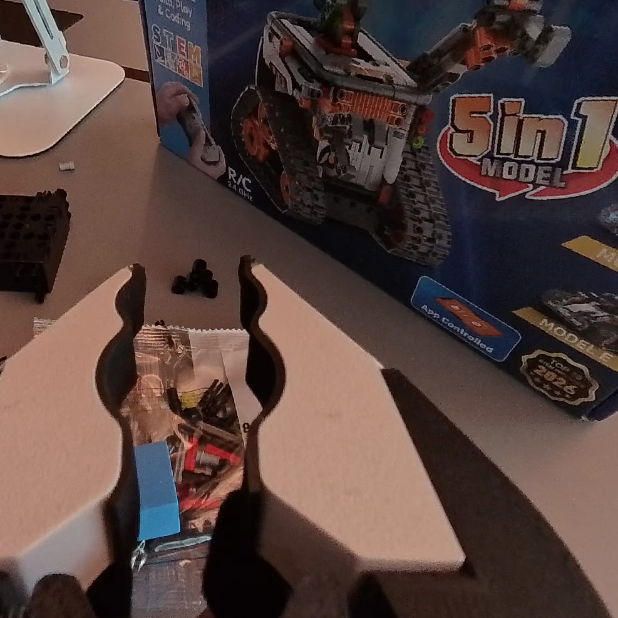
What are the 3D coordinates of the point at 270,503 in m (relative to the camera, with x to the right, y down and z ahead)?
(-0.006, 0.027, 0.071)

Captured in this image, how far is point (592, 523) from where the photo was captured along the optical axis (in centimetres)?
23.7

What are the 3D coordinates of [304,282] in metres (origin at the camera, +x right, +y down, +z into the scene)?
(-0.007, -0.016, 0.299)

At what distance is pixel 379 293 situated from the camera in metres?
0.304

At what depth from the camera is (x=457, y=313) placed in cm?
27.7

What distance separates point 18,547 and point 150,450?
4.82 inches

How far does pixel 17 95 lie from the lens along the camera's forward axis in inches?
14.82

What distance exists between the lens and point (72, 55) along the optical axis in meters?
0.436

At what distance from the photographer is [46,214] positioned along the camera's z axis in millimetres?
262

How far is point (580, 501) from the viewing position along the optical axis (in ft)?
0.795

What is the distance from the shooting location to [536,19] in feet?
0.599

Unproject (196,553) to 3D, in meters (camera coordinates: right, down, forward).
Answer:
(-0.044, 0.093, 0.185)

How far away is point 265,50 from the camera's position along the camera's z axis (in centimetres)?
25.5
